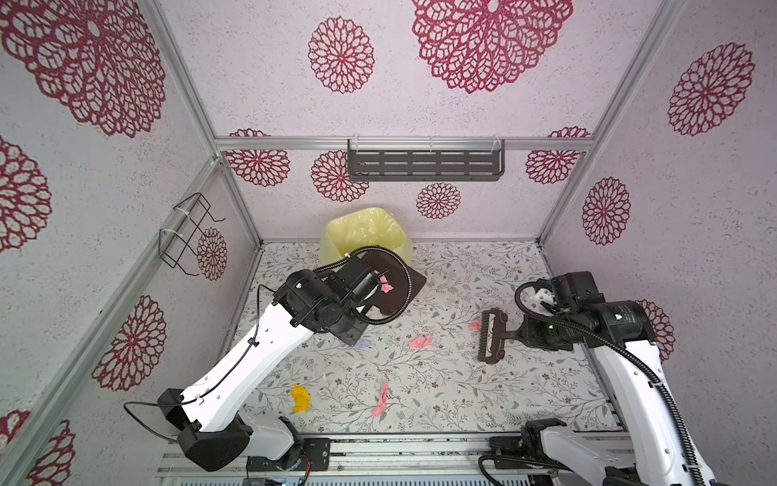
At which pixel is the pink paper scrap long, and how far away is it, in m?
(378, 412), 0.814 m
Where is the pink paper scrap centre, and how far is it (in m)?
(423, 341), 0.946 m
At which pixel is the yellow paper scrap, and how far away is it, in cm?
(302, 398), 83.4 cm
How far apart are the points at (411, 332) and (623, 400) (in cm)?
60.7
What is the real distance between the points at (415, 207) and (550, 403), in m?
0.783
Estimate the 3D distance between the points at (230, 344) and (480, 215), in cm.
101.5
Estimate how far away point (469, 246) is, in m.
1.226
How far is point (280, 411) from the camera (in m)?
0.824
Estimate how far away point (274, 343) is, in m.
0.407
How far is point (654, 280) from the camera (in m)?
0.776
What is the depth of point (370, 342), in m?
0.951
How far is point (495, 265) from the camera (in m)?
1.162
